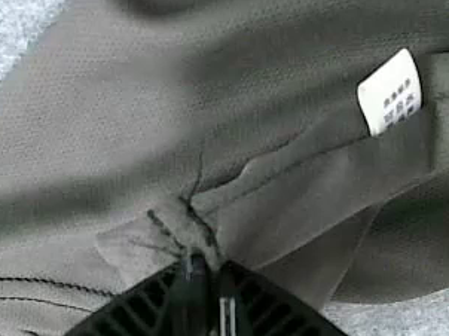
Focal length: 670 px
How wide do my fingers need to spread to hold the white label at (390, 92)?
0.6 inches
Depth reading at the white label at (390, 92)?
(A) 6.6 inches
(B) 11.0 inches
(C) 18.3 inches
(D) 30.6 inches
A
